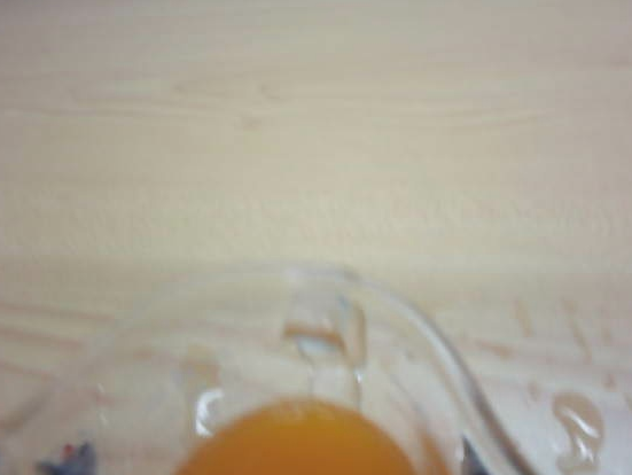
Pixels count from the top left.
[INFO] the cup seen at 329,314 to the surface at 176,201 straight line (millimetres): 88
[INFO] camera depth of the surface at 203,63 (millimetres): 299
[INFO] camera-to-cup seen at 329,314 distance (millimetres): 151
